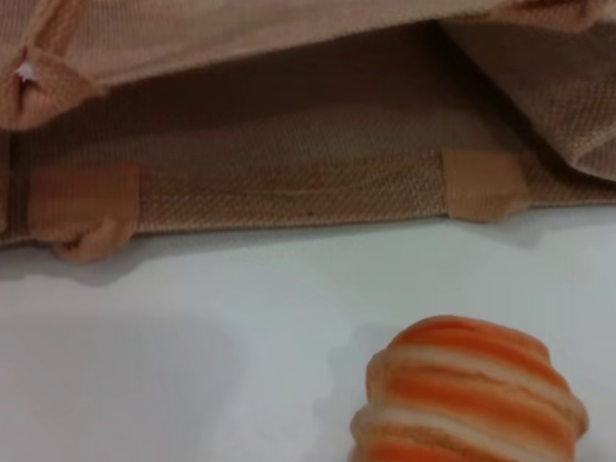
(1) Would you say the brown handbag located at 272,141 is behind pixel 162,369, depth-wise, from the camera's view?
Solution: Yes.
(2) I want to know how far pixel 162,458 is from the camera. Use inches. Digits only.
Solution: 7.6
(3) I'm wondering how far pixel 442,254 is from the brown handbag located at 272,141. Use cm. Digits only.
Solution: 7.8
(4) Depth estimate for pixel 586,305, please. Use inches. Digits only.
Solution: 9.8
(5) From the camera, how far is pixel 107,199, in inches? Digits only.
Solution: 9.1
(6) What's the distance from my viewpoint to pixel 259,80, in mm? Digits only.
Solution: 281
